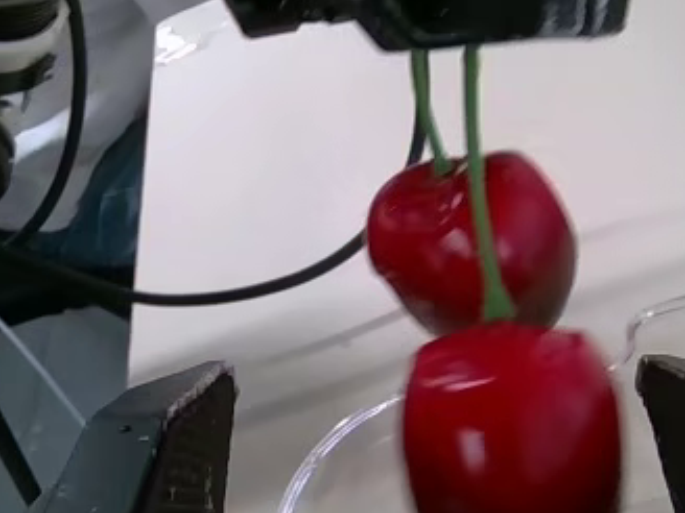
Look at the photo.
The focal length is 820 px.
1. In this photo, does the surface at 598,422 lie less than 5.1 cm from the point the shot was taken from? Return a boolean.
False
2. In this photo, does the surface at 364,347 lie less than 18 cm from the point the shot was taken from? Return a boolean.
False
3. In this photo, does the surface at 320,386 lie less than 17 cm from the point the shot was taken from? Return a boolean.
False
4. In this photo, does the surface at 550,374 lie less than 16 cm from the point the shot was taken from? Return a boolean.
True
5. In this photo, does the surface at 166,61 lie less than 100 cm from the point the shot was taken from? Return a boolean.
True
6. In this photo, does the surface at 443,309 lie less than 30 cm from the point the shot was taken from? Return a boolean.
True
